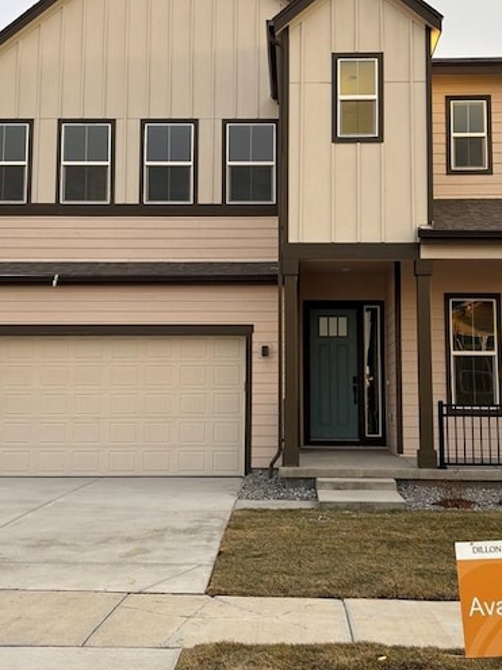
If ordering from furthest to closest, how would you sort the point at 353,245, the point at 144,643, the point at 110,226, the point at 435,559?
1. the point at 110,226
2. the point at 353,245
3. the point at 435,559
4. the point at 144,643

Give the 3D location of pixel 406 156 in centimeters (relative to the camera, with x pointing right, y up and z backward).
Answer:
(243, 279, -1211)

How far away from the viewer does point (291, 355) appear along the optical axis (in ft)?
39.7

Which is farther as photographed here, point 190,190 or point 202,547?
point 190,190

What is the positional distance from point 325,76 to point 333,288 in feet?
13.2

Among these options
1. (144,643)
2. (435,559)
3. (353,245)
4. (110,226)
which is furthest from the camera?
(110,226)

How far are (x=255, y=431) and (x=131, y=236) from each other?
4.12 m

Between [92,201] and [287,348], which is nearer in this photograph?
[287,348]

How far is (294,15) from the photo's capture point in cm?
1224

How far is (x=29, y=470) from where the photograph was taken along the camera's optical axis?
549 inches

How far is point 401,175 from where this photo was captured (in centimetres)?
1212

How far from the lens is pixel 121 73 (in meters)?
14.4

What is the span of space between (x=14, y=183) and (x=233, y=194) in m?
4.01

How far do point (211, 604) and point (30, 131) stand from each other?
10.8 meters

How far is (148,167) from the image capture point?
14.3 meters

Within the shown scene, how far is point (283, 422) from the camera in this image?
1249 centimetres

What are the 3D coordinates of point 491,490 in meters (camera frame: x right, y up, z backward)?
(3.51, -2.26, -11.52)

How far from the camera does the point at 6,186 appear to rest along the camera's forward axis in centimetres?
1445

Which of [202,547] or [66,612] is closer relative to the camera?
[66,612]

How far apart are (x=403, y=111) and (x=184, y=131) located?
4246 mm

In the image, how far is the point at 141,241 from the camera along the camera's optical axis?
14.2 metres

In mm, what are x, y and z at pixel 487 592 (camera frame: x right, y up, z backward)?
(1245, -1345, -4180)

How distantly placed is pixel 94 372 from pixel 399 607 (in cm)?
887
